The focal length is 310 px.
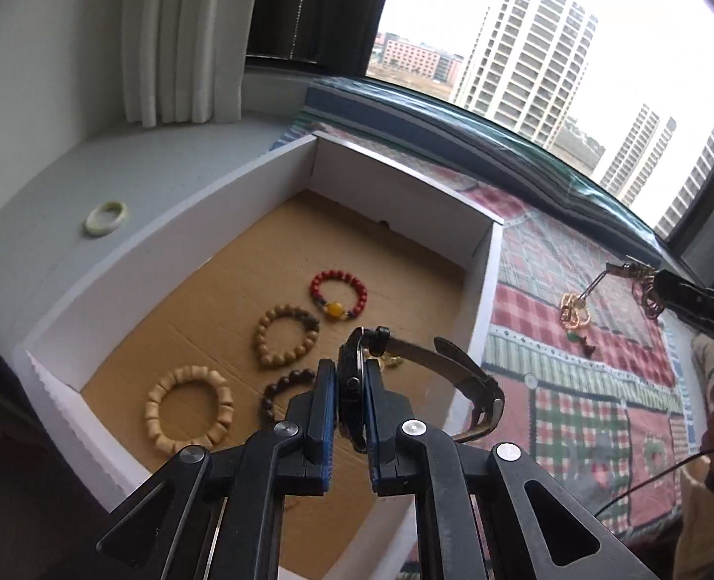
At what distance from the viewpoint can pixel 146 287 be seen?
0.257 meters

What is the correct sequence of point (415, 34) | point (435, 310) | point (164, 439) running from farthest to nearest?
point (415, 34) > point (435, 310) > point (164, 439)

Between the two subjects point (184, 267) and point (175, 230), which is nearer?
point (175, 230)

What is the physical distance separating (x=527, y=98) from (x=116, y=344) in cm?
100.4

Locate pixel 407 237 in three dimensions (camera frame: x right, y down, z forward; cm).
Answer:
(7.8, -8.0, 46.4)

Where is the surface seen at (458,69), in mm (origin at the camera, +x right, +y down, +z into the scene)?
(276, -583, 631)

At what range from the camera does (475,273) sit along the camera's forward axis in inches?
14.35

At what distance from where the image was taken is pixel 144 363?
9.60 inches

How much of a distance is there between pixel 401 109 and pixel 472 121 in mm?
188

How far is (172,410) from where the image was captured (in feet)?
0.746

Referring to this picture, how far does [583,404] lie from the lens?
0.343 m

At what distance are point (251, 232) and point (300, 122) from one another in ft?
1.334

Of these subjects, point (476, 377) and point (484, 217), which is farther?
point (484, 217)

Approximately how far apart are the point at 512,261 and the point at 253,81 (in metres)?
0.731

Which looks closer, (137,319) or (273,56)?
(137,319)

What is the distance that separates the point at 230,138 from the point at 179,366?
0.526 m

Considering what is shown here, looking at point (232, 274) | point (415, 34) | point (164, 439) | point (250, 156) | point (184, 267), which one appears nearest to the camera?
point (164, 439)

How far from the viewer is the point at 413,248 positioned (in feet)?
1.478

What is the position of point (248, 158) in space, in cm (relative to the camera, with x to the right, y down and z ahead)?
(-20.8, -25.5, 52.9)

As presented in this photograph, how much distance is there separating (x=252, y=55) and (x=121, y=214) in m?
0.663

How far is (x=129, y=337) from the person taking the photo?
0.832 feet

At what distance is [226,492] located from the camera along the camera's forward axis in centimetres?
6.5

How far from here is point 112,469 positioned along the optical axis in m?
0.118
